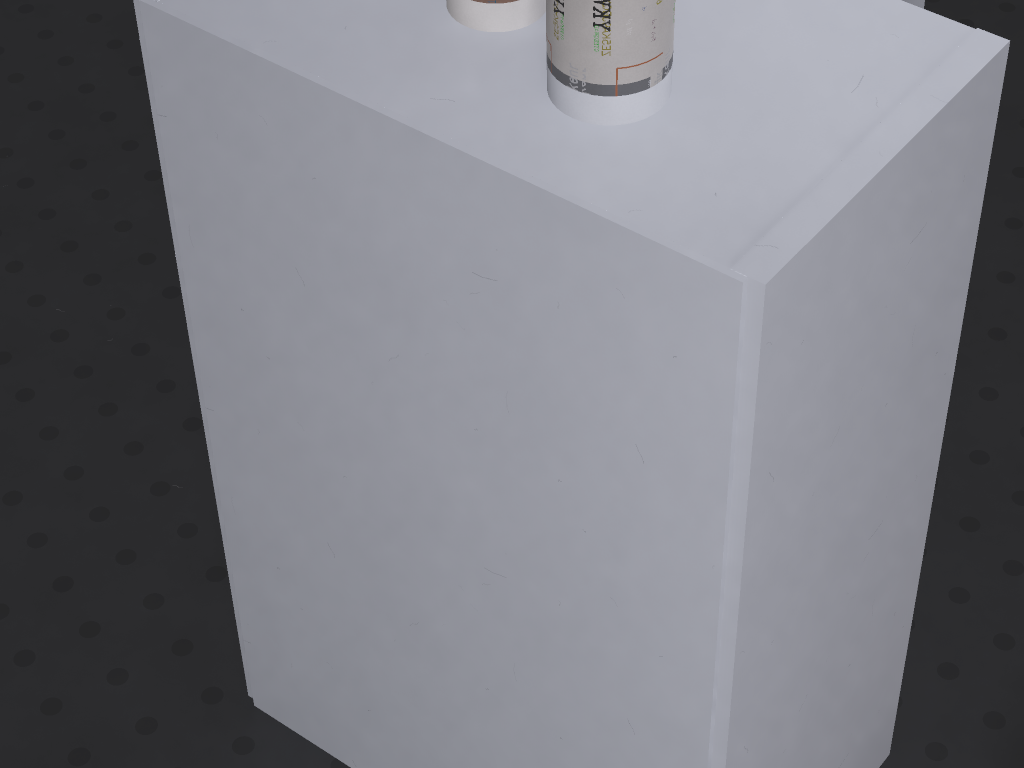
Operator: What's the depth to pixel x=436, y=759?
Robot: 1.24 m
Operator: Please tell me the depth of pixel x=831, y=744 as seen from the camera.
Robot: 1.20 m
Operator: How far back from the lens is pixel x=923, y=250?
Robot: 0.98 m
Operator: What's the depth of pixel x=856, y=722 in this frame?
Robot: 1.23 m
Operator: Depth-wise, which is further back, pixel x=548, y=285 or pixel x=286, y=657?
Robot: pixel x=286, y=657
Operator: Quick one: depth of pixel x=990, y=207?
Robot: 1.67 m
